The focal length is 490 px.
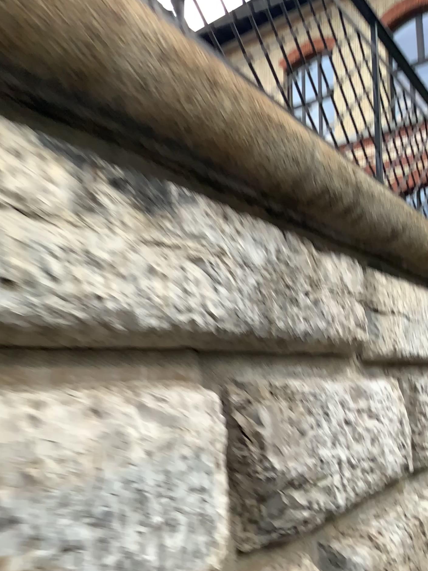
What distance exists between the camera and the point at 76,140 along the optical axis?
0.89m

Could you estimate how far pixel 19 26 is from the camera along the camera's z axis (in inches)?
26.1

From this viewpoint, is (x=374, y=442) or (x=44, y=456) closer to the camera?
(x=44, y=456)

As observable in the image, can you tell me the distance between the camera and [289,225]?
1.45 metres

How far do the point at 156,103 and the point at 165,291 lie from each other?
0.34m

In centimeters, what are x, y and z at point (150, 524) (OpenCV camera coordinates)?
(-10, 39, 79)

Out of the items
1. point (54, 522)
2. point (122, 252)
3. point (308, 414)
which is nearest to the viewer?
point (54, 522)

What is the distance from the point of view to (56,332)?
0.76m

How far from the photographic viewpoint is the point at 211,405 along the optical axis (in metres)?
0.97

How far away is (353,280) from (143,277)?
958 millimetres

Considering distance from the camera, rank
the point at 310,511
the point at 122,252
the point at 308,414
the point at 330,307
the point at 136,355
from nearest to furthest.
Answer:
the point at 122,252
the point at 136,355
the point at 310,511
the point at 308,414
the point at 330,307

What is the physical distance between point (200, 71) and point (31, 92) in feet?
0.99

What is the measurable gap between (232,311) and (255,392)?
0.78 ft

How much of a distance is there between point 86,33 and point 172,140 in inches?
12.1

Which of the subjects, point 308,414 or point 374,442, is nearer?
point 308,414

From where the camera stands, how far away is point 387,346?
5.73 feet

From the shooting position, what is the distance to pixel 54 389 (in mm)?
752

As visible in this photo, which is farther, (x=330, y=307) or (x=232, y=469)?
(x=330, y=307)

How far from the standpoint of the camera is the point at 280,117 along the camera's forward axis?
1.11m

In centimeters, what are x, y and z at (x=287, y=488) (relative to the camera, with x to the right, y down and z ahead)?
(17, 47, 112)

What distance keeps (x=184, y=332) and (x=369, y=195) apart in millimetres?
877

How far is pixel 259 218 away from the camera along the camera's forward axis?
1350 millimetres

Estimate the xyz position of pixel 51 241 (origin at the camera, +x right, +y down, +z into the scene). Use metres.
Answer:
(-0.24, -0.07, 0.72)
